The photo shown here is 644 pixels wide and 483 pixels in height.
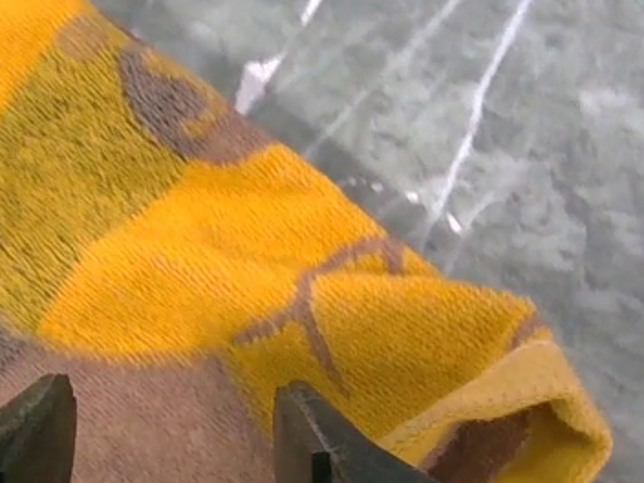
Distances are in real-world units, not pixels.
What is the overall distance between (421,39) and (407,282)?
0.248ft

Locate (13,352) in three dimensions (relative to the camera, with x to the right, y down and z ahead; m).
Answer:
(-0.078, 0.028, 0.190)

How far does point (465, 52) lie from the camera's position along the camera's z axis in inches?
8.35

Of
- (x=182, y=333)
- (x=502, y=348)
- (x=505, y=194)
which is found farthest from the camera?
(x=505, y=194)

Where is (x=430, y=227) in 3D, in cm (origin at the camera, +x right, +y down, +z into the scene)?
(2.6, -0.3, 20.2)

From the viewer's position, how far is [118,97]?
0.642 feet

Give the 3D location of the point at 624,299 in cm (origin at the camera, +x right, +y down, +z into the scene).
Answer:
(6.8, 1.4, 19.2)

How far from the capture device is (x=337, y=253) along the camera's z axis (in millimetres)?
180

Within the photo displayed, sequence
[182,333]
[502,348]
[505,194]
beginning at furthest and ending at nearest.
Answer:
[505,194]
[182,333]
[502,348]

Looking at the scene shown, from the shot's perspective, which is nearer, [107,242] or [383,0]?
[107,242]

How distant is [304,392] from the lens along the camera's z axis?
130 millimetres

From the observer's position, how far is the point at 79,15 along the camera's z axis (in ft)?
0.667

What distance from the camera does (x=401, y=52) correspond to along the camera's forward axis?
0.703 ft

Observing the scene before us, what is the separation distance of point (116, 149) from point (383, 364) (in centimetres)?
8.5

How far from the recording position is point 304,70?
0.711 ft

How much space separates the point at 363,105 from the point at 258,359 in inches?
2.96

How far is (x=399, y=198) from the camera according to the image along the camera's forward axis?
8.05 inches

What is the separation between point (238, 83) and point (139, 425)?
9.6 centimetres

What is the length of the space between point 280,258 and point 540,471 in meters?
0.069

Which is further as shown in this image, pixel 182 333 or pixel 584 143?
pixel 584 143

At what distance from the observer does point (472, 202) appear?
20.2 centimetres

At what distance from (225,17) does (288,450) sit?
0.149 meters

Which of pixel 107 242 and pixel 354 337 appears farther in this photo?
pixel 107 242
